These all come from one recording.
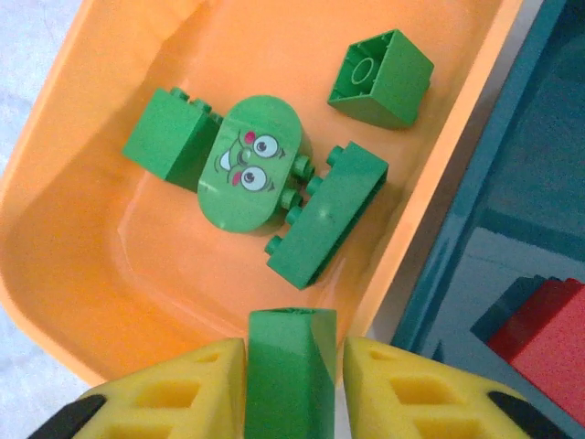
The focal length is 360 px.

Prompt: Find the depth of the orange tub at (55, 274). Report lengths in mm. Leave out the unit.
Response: 167

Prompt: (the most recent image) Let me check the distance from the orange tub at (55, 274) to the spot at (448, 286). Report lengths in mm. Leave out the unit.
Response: 181

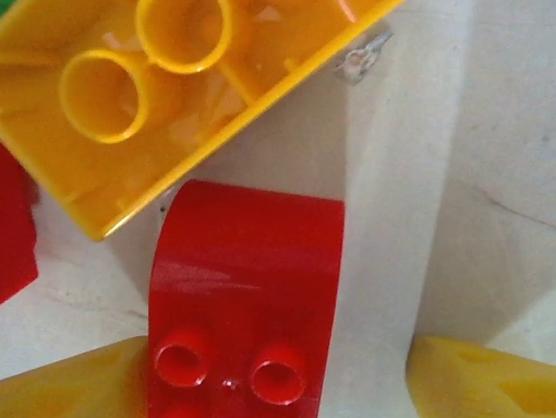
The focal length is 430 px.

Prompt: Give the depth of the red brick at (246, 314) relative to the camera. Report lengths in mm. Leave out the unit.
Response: 72

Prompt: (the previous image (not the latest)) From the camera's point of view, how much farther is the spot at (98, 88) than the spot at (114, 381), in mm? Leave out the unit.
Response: 103

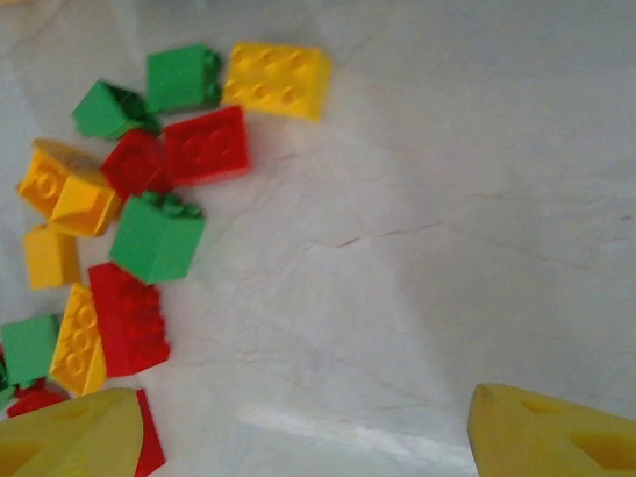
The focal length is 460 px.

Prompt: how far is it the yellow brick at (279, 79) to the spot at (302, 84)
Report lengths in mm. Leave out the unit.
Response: 12

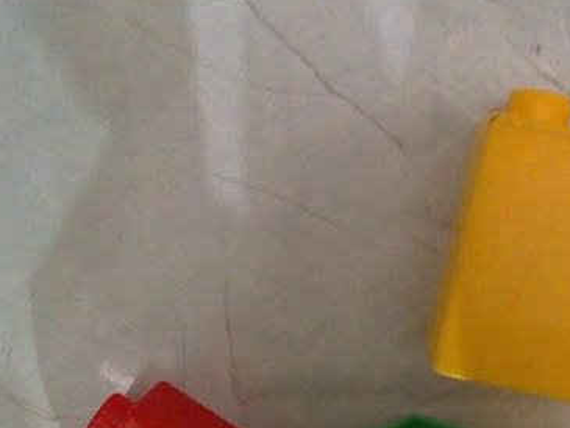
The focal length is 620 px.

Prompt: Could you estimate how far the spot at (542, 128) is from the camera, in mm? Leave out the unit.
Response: 82

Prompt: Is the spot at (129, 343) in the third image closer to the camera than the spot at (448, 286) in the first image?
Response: No

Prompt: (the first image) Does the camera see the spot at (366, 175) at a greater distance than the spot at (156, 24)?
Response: No

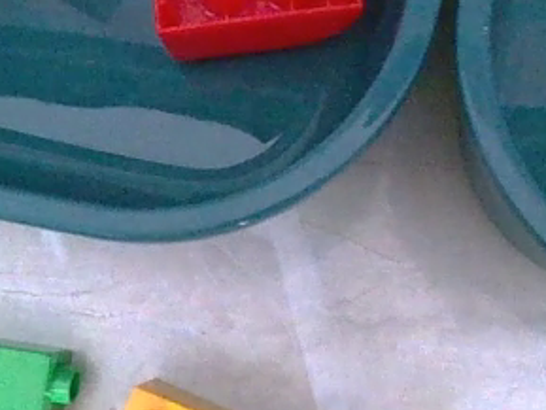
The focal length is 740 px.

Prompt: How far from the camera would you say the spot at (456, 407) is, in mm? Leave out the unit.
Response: 179

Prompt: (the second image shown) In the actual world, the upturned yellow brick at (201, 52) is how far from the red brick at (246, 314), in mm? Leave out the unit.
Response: 42

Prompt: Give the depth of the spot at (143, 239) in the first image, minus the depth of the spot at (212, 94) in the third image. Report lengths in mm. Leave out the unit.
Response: -34

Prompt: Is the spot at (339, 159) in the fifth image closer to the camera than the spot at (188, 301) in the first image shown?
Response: Yes

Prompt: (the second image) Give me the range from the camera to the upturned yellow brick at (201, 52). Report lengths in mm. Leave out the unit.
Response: 61

